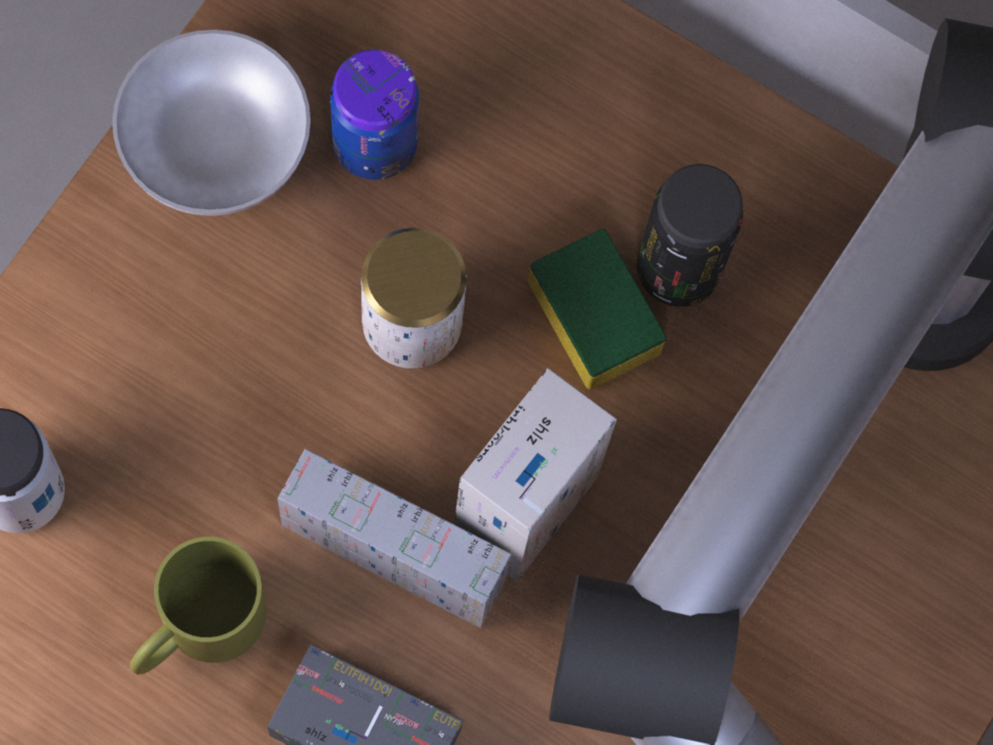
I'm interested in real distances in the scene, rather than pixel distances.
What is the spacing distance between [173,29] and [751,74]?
91.7cm

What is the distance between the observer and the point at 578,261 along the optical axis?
1905mm

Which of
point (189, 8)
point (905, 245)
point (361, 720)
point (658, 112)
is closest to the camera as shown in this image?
point (905, 245)

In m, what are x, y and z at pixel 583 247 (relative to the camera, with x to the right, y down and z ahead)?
(0.064, -0.092, 1.908)

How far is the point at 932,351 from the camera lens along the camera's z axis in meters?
1.90

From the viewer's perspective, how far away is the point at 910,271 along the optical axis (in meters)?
1.68

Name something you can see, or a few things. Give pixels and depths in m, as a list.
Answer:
- box [354,708]: 1.798 m
- mug [204,604]: 1.857 m

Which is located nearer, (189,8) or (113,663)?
(113,663)

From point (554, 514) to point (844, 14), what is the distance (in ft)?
1.43

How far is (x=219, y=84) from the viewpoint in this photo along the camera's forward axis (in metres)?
1.97

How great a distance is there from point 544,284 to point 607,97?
0.18 metres

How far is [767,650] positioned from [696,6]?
0.52 meters

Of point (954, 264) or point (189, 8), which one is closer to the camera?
point (954, 264)

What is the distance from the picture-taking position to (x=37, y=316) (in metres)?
1.92

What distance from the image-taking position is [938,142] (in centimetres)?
170.6

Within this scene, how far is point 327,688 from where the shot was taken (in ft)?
5.91

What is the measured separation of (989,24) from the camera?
2.85 m

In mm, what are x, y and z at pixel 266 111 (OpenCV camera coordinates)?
(-174, -197, 1962)
